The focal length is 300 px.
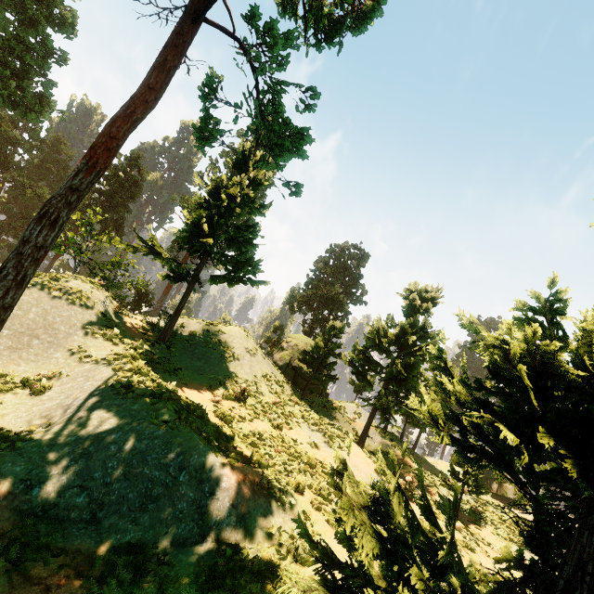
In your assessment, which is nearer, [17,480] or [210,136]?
[17,480]

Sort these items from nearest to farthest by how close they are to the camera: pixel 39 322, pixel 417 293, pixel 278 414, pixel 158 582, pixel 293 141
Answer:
pixel 158 582 < pixel 293 141 < pixel 39 322 < pixel 278 414 < pixel 417 293

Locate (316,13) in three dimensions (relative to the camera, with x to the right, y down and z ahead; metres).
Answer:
(0.73, -10.86, 11.38)

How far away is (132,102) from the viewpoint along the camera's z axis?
8.27 m

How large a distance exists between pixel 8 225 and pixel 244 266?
4979 centimetres

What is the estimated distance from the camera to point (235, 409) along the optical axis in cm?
1332

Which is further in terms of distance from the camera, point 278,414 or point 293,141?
point 278,414

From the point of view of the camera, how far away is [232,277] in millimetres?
15852

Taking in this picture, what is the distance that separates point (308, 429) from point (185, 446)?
27.2 ft

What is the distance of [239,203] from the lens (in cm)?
1459

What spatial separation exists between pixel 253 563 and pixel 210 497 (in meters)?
1.63

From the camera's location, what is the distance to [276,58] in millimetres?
9656

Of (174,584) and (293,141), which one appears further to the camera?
(293,141)

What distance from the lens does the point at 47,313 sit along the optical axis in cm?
1196

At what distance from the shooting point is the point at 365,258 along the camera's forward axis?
44.8 metres

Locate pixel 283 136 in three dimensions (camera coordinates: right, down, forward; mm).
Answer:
(-437, -5201, 9648)

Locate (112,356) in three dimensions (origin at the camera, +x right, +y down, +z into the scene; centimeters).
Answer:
(-701, 228, 1130)

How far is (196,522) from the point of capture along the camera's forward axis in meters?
6.61

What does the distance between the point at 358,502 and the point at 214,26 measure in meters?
12.2

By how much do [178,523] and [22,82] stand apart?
36.6 meters

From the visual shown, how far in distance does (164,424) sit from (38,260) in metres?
5.60

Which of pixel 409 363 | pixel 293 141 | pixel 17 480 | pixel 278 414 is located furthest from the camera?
pixel 409 363

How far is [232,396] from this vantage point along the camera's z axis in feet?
46.4
